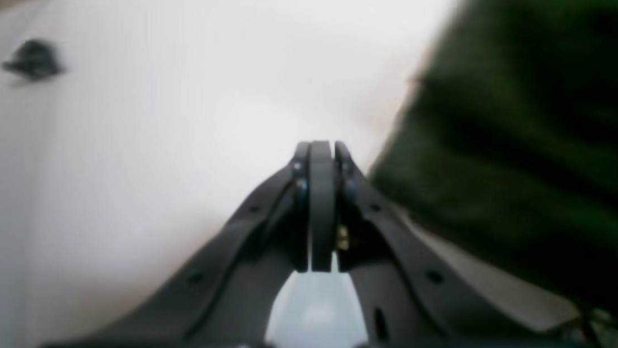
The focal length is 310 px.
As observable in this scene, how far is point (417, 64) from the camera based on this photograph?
0.639ft

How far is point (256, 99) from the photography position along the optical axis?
0.749 feet

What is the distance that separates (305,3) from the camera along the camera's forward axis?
0.22 meters

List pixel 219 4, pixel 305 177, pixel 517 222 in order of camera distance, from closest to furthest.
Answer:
pixel 305 177
pixel 517 222
pixel 219 4

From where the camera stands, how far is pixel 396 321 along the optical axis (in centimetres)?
6.4

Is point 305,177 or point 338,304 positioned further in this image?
point 338,304

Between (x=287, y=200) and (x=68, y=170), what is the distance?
285 millimetres

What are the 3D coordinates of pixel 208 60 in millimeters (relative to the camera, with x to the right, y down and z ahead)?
(-79, -89, 243)

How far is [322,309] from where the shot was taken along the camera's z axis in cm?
20.3

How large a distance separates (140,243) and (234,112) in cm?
13.2

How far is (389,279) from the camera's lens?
0.07 meters

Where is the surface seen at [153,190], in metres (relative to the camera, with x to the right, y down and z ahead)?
(-0.127, 0.014, 0.252)

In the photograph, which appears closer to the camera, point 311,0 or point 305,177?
point 305,177

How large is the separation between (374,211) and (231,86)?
0.19m

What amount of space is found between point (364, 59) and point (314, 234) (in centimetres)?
14.9

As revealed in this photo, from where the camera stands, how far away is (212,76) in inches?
9.49

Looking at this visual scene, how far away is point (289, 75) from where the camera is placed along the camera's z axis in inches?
8.70
